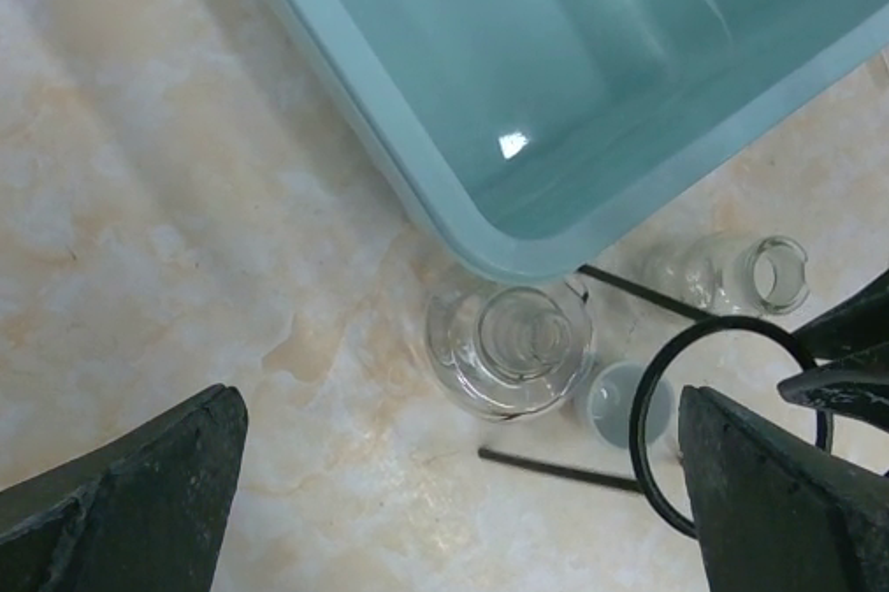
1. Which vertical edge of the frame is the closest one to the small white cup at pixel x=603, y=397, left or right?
right
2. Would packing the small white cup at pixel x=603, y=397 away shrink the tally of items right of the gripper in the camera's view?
yes
